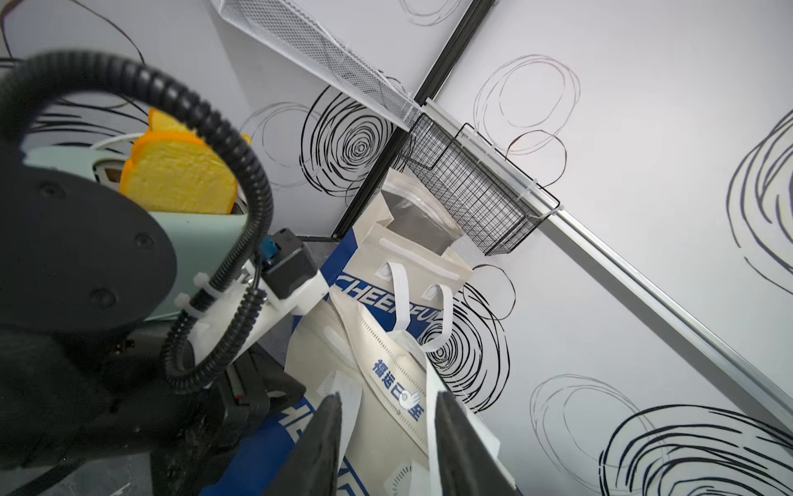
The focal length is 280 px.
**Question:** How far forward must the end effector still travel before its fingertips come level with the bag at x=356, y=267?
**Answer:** roughly 26.5 centimetres

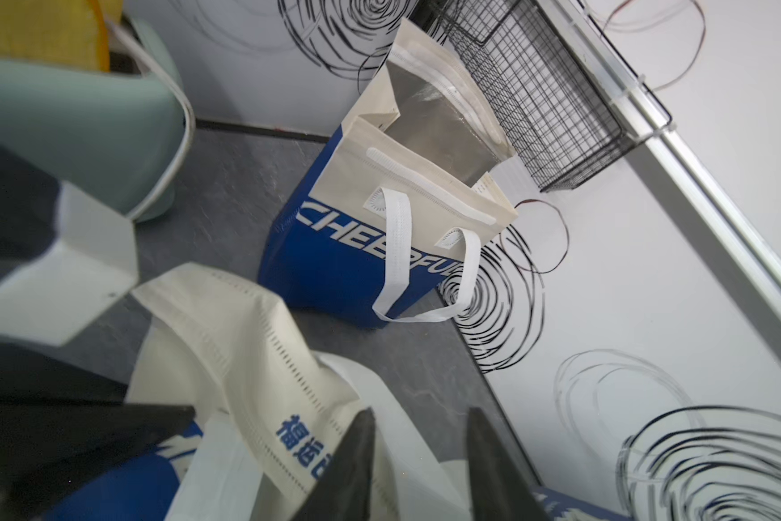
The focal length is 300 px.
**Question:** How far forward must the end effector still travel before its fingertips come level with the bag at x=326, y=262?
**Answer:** roughly 21.3 centimetres

